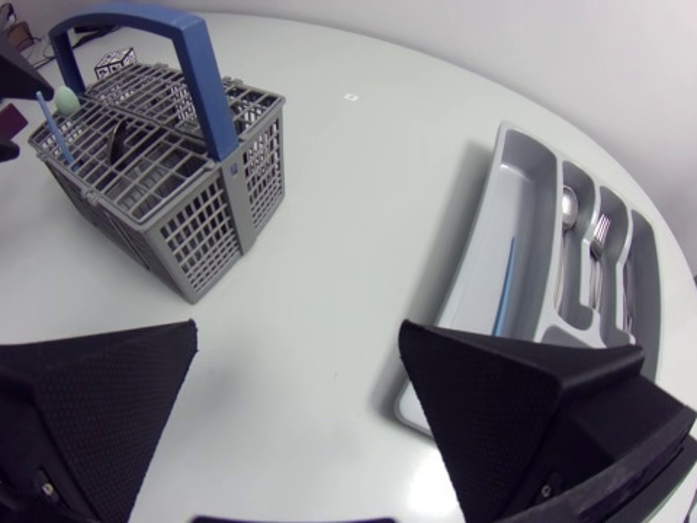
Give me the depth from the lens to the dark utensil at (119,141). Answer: 7.2 inches
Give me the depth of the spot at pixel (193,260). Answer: 8.7 inches
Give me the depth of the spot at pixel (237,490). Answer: 7.5 inches
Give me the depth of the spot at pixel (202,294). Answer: 10.1 inches
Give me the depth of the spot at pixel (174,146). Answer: 7.3 inches
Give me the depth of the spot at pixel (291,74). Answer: 18.1 inches
